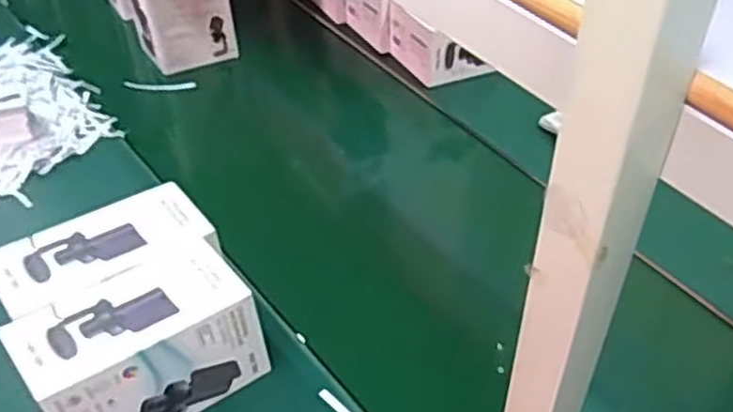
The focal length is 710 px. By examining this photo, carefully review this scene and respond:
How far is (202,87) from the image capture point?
1.52 meters

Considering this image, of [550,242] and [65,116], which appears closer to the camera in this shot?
[550,242]

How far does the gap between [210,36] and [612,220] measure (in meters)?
1.21

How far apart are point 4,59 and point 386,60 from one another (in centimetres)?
68.6

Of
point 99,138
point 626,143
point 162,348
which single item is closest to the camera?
point 626,143

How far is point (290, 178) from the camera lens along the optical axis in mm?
1617

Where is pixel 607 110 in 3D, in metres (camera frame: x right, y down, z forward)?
(0.100, -0.040, 0.288)

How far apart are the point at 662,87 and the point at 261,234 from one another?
1.36 meters

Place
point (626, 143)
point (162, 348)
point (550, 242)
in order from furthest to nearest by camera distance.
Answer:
point (162, 348)
point (550, 242)
point (626, 143)

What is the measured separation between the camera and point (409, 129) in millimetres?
1485

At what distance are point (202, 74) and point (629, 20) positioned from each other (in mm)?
1305

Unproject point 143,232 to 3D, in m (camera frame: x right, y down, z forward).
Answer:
(-0.255, 0.036, 0.894)

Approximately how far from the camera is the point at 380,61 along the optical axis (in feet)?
4.90

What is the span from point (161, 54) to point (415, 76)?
459mm

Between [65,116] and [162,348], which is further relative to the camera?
[65,116]

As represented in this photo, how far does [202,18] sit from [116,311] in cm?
73.8

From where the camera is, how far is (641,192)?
32.6 centimetres

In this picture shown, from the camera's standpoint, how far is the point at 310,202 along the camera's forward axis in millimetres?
1619

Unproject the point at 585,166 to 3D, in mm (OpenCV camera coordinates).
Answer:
(99, -18, 313)

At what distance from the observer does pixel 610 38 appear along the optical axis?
0.28 m

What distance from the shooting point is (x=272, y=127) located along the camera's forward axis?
158.6 centimetres

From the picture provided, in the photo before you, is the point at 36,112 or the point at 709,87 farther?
the point at 36,112

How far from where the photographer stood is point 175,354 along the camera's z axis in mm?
802
